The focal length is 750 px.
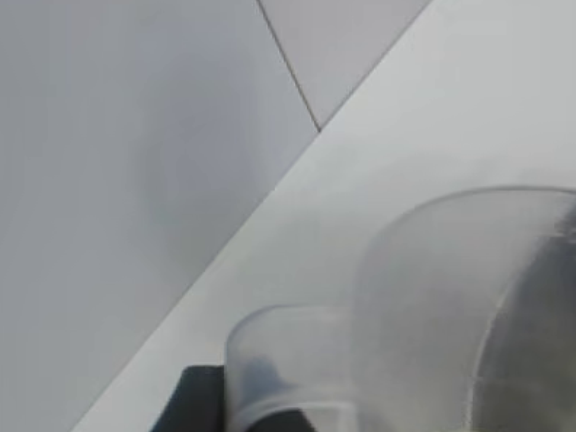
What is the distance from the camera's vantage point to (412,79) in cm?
52.4

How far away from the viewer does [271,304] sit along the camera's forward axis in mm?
441

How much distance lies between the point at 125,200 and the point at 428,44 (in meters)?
0.253

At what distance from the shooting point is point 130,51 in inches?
15.80

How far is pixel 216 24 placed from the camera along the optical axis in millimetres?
441

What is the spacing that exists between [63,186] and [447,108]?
0.251 metres

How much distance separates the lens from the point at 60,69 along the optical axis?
0.373 m

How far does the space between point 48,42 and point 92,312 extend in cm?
15.5

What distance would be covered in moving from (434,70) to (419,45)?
3.2 cm

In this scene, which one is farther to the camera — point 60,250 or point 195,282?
point 195,282

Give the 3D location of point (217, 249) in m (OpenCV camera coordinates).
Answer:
(-0.046, 0.022, 0.484)

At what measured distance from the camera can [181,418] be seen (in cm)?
9.5

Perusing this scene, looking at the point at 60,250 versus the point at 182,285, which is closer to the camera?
the point at 60,250

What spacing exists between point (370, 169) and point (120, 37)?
180 mm

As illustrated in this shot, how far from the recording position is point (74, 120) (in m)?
0.386

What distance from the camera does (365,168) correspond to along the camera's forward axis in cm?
48.5

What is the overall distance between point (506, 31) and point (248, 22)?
0.596ft

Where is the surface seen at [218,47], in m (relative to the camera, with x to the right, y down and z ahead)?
(-0.041, -0.101, 0.446)

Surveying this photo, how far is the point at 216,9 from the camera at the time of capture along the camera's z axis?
17.25 inches

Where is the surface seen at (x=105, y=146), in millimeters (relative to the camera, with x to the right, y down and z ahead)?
(-100, -38, 404)
